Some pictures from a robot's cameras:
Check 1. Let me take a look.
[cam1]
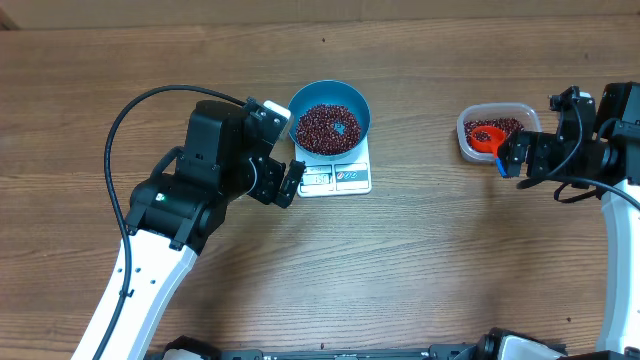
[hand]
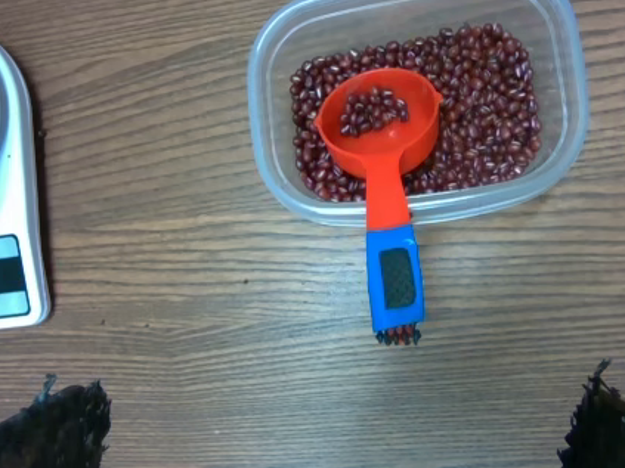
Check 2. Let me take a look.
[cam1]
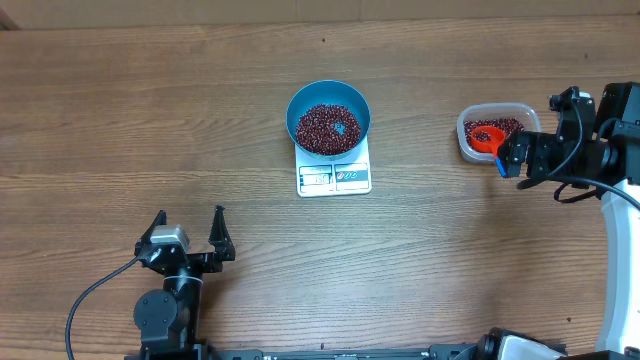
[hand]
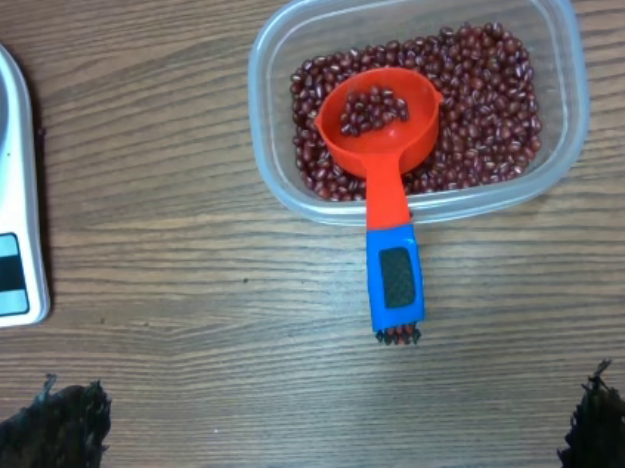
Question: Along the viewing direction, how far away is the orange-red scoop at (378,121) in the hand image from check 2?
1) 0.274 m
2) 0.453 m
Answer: 1

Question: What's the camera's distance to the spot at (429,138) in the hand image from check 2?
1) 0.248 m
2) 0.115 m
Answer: 1

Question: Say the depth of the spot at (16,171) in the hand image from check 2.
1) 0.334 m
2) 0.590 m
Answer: 1

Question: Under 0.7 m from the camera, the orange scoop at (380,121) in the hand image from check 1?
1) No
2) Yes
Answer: 2

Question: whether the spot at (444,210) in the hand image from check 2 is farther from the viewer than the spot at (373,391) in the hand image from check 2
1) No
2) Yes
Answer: 1

